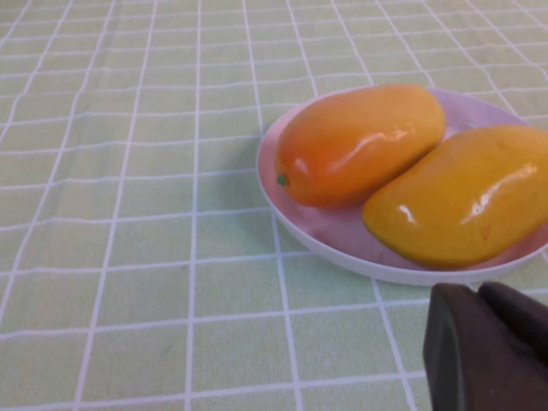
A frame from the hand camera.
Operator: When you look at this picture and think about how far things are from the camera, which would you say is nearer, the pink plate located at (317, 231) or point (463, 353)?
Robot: Point (463, 353)
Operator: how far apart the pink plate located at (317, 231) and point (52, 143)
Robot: Approximately 20.8 centimetres
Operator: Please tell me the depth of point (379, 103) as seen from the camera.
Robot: Approximately 29.4 centimetres
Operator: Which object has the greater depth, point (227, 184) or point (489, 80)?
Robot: Point (489, 80)
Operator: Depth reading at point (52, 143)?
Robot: Approximately 37.5 centimetres
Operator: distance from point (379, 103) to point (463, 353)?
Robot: Approximately 23.1 centimetres
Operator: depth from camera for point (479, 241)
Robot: Approximately 24.5 centimetres
